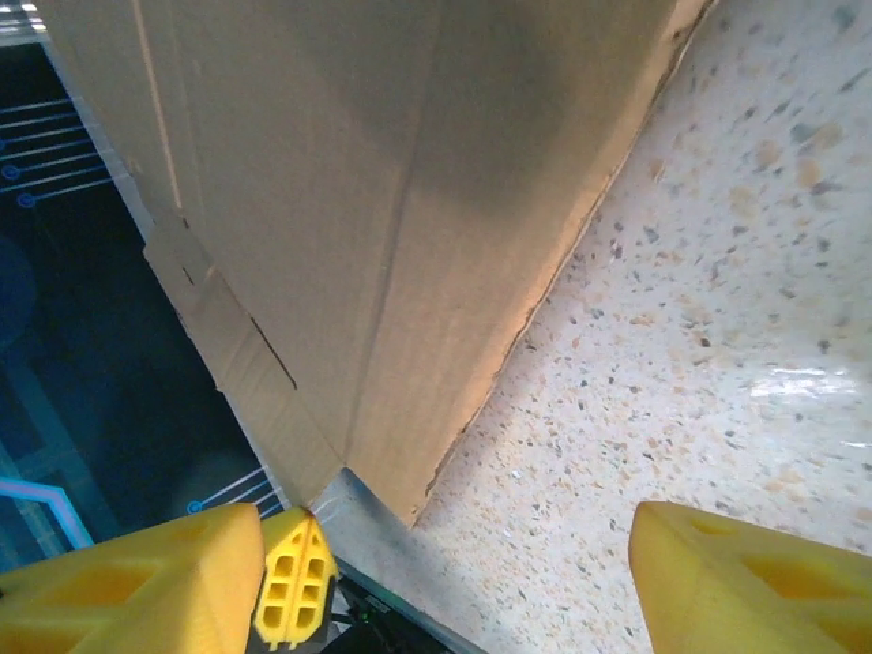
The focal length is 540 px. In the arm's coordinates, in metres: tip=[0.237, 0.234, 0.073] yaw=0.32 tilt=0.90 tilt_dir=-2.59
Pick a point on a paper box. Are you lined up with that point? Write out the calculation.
Paper box: at (354, 205)
Going straight down, the gripper lands at: (656, 372)
Gap right in the picture ≈ -0.118 m
Gap up in the picture ≈ 0.006 m
Picture right, in the arm's axes = (cos(yaw), sin(yaw)) = (cos(0.32), sin(0.32)) = (0.949, 0.315)
Picture up, in the arm's axes = (-sin(yaw), cos(yaw)) = (-0.315, 0.949)
Move = gap right × picture right + gap up × picture up = -0.118 × (0.949, 0.315) + 0.006 × (-0.315, 0.949) = (-0.114, -0.031) m
New position = tip + move = (0.237, 0.234) + (-0.114, -0.031) = (0.123, 0.203) m
Length of the move = √((-0.114)² + (-0.031)²) = 0.118 m
Lined up (within 0.02 m)? 0.118 ≥ 0.02, so no
